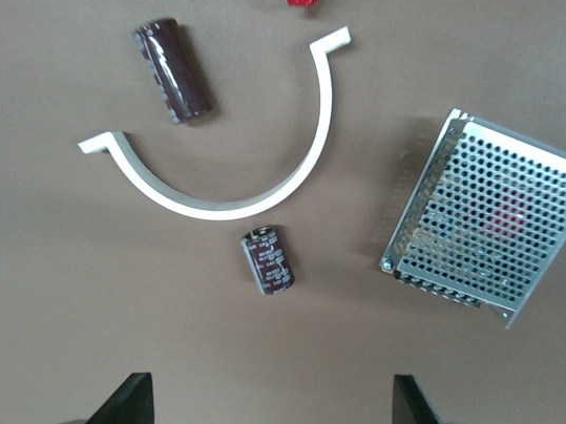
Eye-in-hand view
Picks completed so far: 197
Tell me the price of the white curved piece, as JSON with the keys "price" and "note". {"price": null, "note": "The price can't be told from the photo."}
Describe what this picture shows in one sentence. Two dark cylindrical capacitors, a white curved piece and a perforated metal box lie on a plain brownish surface, with a bit of a red object at the top edge and two dark gripper tips at the bottom.
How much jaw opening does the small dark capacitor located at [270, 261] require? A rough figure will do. 3 centimeters
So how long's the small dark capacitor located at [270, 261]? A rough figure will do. 5 centimeters
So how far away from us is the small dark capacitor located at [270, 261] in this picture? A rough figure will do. 31 centimeters
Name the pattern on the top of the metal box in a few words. Rows of small round holes
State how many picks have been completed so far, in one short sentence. 197 picks have been completed so far.
